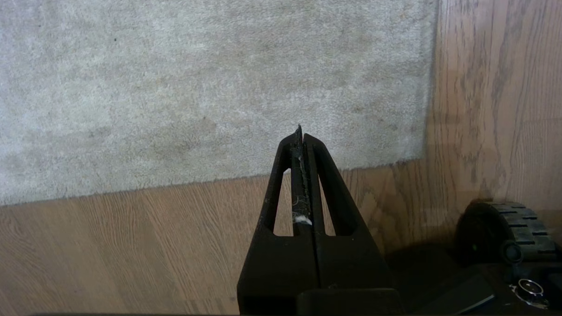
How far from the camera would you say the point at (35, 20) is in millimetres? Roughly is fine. It's roughly 409 millimetres from the lens.
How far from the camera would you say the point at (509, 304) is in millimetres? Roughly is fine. It's roughly 313 millimetres from the lens.
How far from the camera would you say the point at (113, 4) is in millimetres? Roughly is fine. It's roughly 398 millimetres from the lens.
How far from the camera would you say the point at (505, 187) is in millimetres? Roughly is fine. It's roughly 514 millimetres from the lens.
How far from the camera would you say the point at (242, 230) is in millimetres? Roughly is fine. It's roughly 561 millimetres from the lens.
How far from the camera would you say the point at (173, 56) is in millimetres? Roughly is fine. It's roughly 425 millimetres from the lens.
